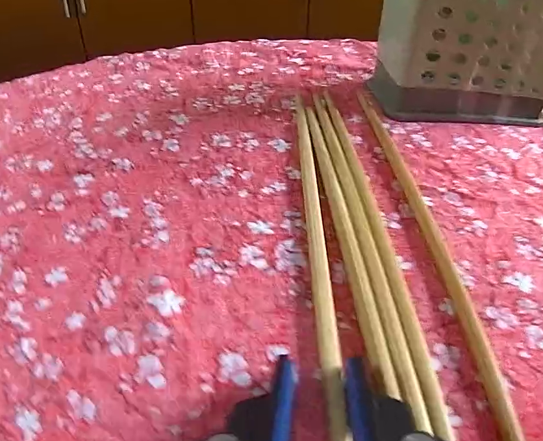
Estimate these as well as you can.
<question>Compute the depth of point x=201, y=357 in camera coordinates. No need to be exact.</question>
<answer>Around 130 millimetres.</answer>
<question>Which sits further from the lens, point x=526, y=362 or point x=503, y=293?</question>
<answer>Point x=503, y=293.</answer>
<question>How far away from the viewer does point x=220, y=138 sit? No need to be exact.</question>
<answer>Around 221 millimetres.</answer>
